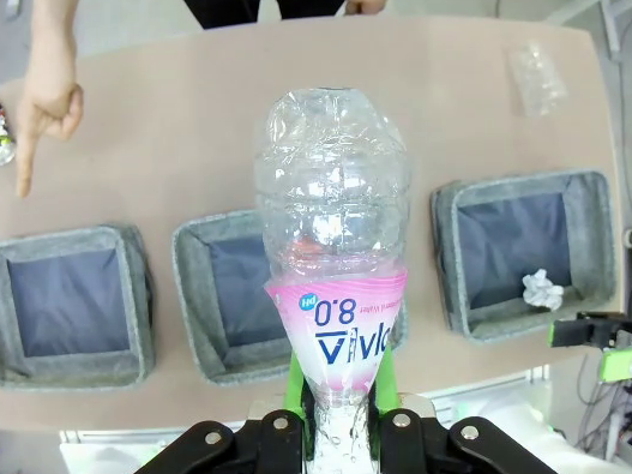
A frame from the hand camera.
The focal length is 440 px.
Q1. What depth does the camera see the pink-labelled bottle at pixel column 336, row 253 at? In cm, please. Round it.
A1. 12 cm

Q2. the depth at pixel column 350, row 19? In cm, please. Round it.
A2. 61 cm

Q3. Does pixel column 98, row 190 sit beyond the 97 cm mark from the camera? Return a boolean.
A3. False

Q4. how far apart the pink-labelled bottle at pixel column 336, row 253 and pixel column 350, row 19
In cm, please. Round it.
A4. 60 cm

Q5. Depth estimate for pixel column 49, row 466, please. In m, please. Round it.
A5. 1.44 m

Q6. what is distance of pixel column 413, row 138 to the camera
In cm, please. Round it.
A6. 63 cm

